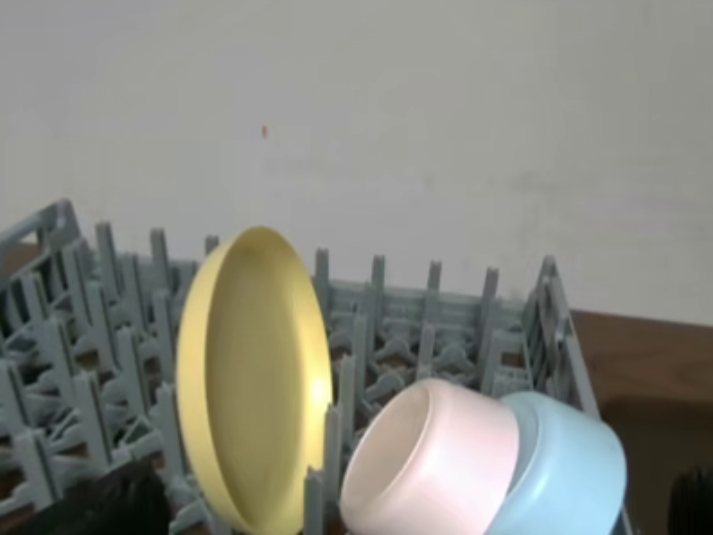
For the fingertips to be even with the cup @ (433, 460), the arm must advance 15 centimetres.
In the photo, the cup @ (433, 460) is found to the right of the gripper.
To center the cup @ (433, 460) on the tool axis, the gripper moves 1 centimetre right and 13 centimetres down.
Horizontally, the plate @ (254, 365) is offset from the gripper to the left.
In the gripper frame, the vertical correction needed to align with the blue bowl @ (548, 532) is 16 centimetres down.
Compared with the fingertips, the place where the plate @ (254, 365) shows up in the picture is higher.
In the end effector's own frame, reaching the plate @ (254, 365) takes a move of 9 centimetres left, 13 centimetres down and 23 centimetres forward.
